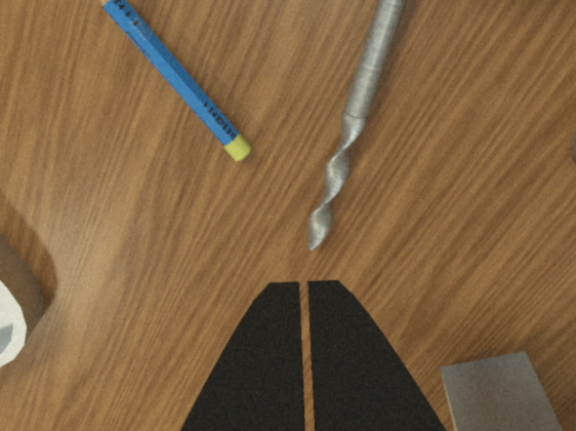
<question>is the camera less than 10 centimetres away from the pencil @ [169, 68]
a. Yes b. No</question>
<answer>b</answer>
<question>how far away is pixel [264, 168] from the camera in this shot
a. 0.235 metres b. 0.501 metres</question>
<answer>a</answer>
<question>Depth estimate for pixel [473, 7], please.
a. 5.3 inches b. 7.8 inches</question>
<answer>b</answer>
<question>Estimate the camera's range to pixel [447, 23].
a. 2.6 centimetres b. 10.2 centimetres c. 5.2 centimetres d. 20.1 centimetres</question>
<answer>d</answer>
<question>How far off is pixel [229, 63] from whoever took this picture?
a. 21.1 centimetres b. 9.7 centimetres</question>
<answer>a</answer>
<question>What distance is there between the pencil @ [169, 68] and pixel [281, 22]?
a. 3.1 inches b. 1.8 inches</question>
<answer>b</answer>
